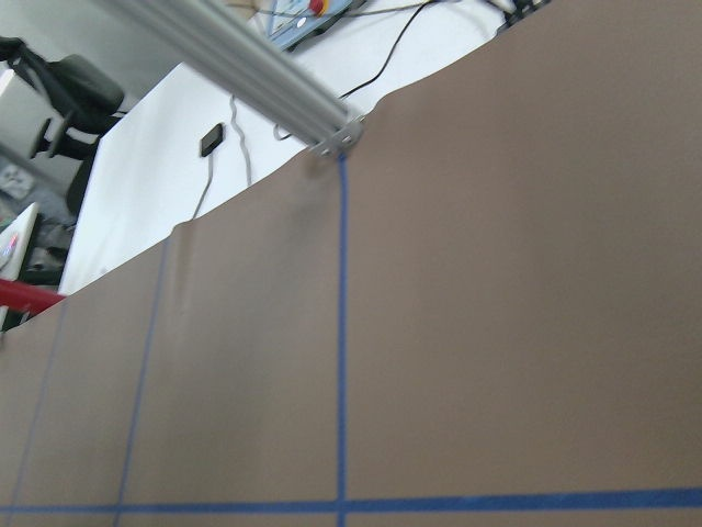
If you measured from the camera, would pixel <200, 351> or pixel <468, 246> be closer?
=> Pixel <468, 246>
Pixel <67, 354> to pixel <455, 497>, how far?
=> 82.5 cm
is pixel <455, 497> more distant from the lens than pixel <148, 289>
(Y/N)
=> N
